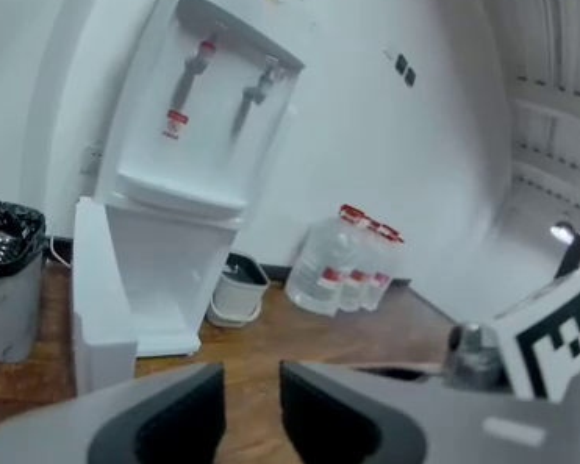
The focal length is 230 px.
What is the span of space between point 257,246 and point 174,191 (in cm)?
74.2

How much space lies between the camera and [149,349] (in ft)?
1.45

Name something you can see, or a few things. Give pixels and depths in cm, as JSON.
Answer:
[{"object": "dispenser", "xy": [213, 116], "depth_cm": 36.2}]

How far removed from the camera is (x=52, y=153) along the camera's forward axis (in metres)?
0.45

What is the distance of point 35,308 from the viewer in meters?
0.29

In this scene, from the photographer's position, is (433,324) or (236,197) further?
(433,324)

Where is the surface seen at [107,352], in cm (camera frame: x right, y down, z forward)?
(-11.7, 8.0, 11.1)

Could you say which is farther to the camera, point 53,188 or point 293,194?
point 293,194

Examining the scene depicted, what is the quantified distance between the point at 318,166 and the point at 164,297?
2.846ft

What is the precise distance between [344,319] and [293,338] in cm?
43.9

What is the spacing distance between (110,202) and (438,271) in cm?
280.1

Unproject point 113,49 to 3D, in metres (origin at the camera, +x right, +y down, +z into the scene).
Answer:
(-0.460, -0.542, 0.451)

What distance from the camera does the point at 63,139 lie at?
1.493 feet

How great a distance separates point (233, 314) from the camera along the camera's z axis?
698 millimetres

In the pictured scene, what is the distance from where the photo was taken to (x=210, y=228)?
429mm

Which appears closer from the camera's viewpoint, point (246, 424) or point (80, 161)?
point (246, 424)

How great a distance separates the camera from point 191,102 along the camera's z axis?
1.079 feet

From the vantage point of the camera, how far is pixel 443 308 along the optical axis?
2.23 m
